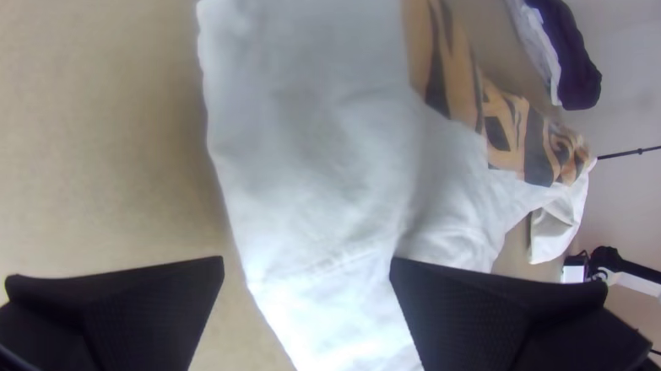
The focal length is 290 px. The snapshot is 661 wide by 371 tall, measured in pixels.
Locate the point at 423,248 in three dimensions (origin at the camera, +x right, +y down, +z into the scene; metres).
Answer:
(0.040, 0.027, 0.118)

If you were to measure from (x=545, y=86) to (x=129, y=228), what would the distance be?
2.638ft

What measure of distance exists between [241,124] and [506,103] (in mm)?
227

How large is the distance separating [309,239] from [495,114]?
0.194 metres

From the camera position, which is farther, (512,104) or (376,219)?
(512,104)

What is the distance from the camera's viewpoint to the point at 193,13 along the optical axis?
12.6cm

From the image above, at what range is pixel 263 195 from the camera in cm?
9.7

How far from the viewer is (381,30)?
12.1 cm

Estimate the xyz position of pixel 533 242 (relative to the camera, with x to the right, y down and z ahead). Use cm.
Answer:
(26.2, 7.0, 30.2)

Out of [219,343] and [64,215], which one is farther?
[219,343]

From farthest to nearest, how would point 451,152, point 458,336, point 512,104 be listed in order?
point 512,104, point 451,152, point 458,336

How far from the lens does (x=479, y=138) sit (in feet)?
0.475

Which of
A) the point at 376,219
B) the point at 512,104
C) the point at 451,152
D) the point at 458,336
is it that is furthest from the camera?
the point at 512,104

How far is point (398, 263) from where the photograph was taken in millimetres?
107

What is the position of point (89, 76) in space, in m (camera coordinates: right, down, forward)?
(-0.111, -0.053, 0.095)

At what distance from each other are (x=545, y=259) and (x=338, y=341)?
1.110 ft

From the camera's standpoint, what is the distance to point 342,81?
0.361ft

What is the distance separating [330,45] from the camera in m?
0.112

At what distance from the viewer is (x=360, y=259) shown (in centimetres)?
10.5

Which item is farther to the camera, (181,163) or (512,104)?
(512,104)

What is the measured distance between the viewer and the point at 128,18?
10.6 centimetres

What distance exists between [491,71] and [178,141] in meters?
0.372

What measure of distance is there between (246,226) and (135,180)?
0.058 metres
